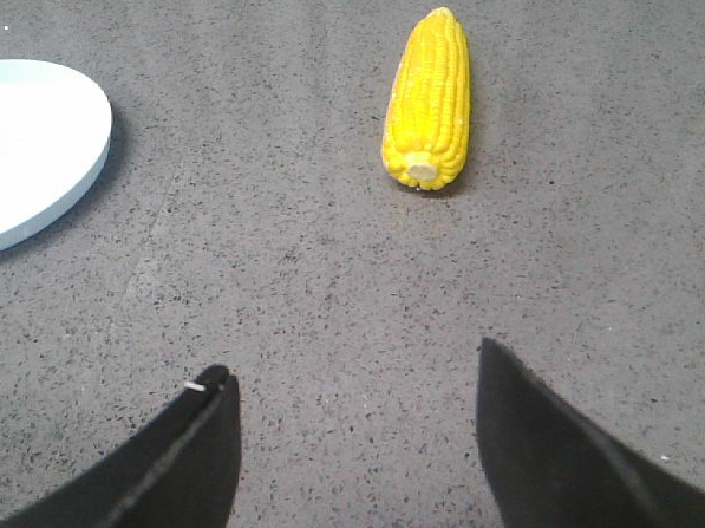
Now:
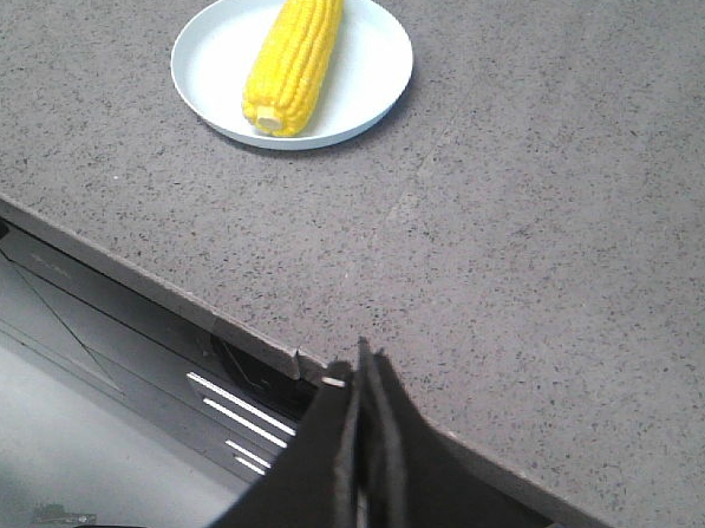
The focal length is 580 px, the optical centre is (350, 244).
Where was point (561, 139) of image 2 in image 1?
[305, 146]
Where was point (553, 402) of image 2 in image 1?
[371, 439]
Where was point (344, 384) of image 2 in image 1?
on the gripper
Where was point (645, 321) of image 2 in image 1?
[442, 304]
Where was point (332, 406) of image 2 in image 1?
on the gripper
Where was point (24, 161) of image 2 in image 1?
out of view
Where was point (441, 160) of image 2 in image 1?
[177, 208]
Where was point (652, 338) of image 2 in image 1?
[455, 320]
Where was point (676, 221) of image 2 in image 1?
hidden
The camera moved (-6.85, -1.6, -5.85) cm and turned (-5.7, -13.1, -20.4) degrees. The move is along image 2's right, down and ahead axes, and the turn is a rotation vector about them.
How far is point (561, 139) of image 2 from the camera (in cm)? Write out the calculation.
In image 1: (305, 146)
Lens distortion: small
Corrected for the turn = (305, 146) rotated by (5.7, 13.1, 20.4) degrees = (485, 98)
Disparity in x = 485 − 561 = -76 px
Pixels from centre = 485 − 350 = 135 px
Depth = (focal length × move right − pixels from centre × move ahead) / disparity = (580 × (-6.85) − 135 × (-5.85)) / (-76) = (-3973 − (-789.75)) / (-76) = -3183.25 / (-76) = 41.9 cm
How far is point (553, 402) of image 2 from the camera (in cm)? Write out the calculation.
In image 1: (371, 439)
Lens distortion: small
Corrected for the turn = (371, 439) rotated by (5.7, 13.1, 20.4) degrees = (442, 399)
Disparity in x = 442 − 553 = -111 px
Pixels from centre = 442 − 350 = 92 px
Depth = (focal length × move right − pixels from centre × move ahead) / disparity = (580 × (-6.85) − 92 × (-5.85)) / (-111) = (-3973 − (-538.2)) / (-111) = -3434.8 / (-111) = 30.9 cm
